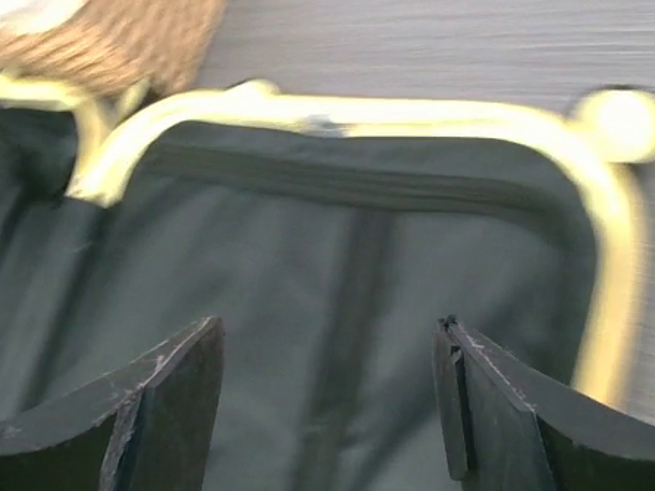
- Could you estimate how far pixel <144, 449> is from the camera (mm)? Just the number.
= 89
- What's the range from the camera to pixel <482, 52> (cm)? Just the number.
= 45.7
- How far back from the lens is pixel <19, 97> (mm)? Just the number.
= 564
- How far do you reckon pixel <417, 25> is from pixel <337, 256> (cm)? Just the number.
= 23.8
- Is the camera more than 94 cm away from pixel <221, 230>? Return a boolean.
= False
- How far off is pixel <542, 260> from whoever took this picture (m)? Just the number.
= 0.302
